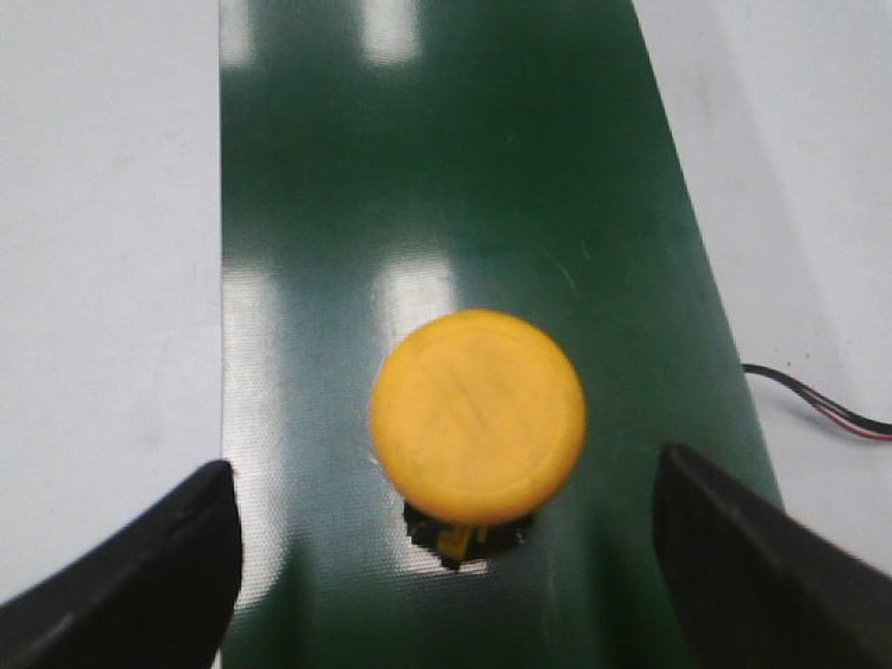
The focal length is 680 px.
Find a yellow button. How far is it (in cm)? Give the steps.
Pixel: (478, 403)
Opposite edges: (430, 322), (526, 513)
Apparent size = sqrt((526 - 430)^2 + (513 - 322)^2) = 214 px
Physical size: about 2.6 cm
Depth = focal length * physical size / apparent size = 680 * 2.6 / 214 = 8.3 cm
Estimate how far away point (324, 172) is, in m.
0.223
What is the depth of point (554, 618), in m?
0.171
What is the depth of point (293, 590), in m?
0.174
